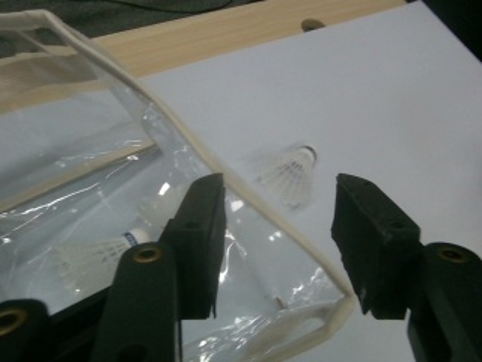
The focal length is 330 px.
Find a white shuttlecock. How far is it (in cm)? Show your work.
Pixel: (286, 174)
Opposite edges: (276, 157), (310, 186)
Span in pixels = sqrt((310 - 276)^2 + (186 - 157)^2) = 45 px
Real span ≈ 5.5 cm
Distance = focal length * real span / span in pixels = 330 * 5.5 / 45 = 40.3 cm
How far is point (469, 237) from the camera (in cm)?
42.0
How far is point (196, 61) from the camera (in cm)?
46.5
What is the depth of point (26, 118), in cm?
34.9
